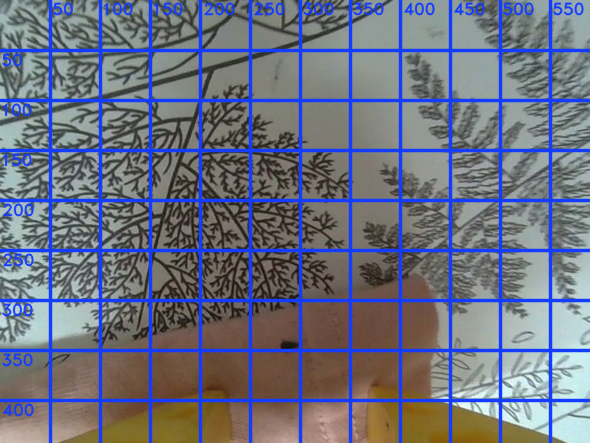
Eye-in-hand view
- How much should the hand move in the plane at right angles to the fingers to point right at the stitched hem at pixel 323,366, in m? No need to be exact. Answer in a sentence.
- To face the stitched hem at pixel 323,366 head-on, the hand should translate 0.01 m right and 0.01 m up.
